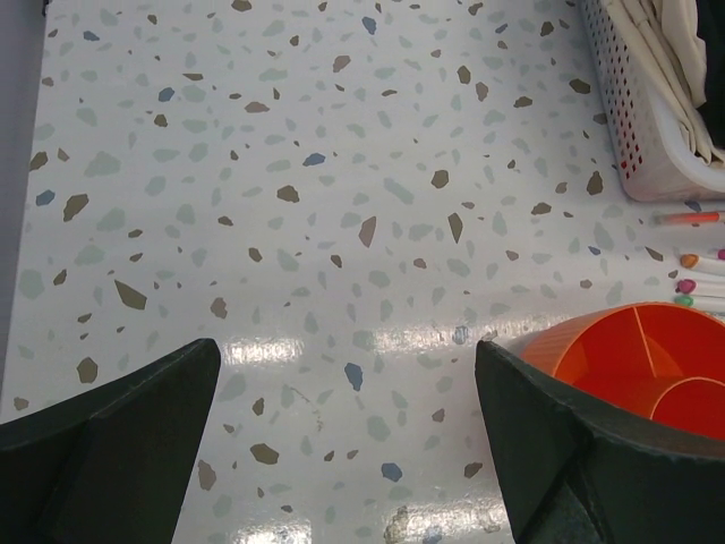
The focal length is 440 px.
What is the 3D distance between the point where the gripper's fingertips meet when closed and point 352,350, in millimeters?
195

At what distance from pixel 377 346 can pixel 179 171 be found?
0.723 feet

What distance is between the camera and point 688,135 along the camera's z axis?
0.286m

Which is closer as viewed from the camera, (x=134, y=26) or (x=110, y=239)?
(x=110, y=239)

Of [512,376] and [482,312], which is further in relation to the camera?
[482,312]

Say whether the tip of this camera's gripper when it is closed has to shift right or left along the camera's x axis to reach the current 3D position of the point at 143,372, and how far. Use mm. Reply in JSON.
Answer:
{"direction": "left", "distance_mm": 48}

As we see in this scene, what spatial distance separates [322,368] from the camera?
33.5 centimetres

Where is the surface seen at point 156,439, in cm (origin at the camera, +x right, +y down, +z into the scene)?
(-5.1, 3.9, 10.4)

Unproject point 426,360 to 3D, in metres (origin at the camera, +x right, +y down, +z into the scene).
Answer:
(0.044, 0.066, 0.342)

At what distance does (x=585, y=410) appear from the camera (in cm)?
8.5

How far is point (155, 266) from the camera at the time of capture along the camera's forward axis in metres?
0.347

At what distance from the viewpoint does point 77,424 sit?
0.254ft

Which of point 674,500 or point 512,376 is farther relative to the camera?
point 512,376

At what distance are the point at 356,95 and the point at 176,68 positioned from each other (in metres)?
0.165

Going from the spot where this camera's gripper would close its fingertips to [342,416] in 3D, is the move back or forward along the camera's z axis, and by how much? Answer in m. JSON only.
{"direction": "forward", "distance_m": 0.179}

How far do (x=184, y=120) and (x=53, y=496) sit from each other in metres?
0.372

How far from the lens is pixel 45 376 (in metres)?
0.321

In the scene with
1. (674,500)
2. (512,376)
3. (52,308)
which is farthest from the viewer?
(52,308)

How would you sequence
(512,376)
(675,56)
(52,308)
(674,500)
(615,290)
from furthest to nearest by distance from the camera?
1. (615,290)
2. (52,308)
3. (675,56)
4. (512,376)
5. (674,500)

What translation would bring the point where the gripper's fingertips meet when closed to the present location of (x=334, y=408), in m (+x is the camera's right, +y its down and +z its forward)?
(-0.018, 0.074, 0.180)

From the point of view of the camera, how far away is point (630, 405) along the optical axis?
0.777 ft

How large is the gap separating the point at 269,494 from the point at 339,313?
139mm

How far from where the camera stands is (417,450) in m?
0.324

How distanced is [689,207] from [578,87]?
15.0 centimetres

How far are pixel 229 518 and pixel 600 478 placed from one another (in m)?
0.304

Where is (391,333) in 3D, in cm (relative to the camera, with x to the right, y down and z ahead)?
(1.7, 4.5, 34.6)

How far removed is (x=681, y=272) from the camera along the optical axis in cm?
37.5
